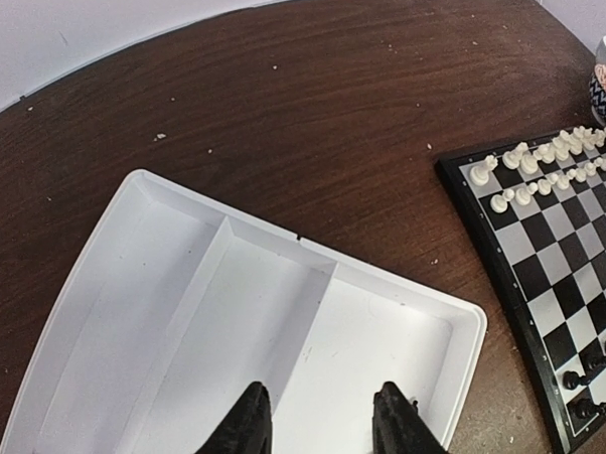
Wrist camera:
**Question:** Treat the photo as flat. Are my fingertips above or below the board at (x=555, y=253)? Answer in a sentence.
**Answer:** The fingertips appear below the board at (x=555, y=253) in the photo.

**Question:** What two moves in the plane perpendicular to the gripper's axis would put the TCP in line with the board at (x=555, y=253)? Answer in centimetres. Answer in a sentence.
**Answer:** The sideways and vertical offset from the gripper's axis to the board at (x=555, y=253) is 20.5 cm right and 4.1 cm down.

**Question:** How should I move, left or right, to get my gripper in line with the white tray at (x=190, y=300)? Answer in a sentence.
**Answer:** In the photo, the white tray at (x=190, y=300) is found to the left of the gripper.

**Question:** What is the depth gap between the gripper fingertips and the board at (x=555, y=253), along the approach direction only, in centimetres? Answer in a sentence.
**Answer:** Depth-wise, along the approach, the board at (x=555, y=253) lies in front of the fingers by 15.4 cm.

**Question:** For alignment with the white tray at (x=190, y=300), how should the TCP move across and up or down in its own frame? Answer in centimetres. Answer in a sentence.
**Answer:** To line the gripper up with the white tray at (x=190, y=300) in its own frame, it should move 9.2 cm left and 5.4 cm down.

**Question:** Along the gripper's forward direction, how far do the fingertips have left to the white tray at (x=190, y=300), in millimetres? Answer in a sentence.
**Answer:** Depth-wise, along the approach, the white tray at (x=190, y=300) lies in front of the fingers by 115 mm.

